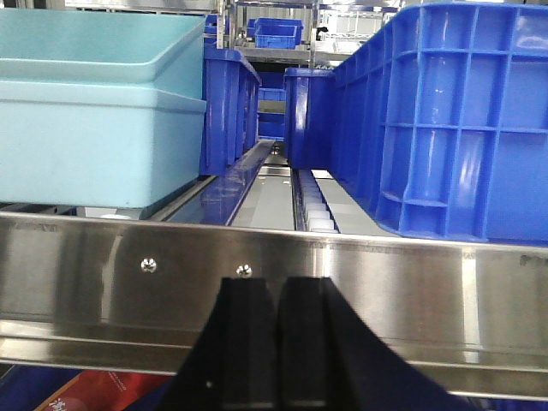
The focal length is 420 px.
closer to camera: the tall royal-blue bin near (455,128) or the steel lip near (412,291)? steel lip
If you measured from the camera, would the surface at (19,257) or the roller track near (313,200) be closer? surface at (19,257)
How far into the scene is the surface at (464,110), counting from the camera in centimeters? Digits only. 29.3
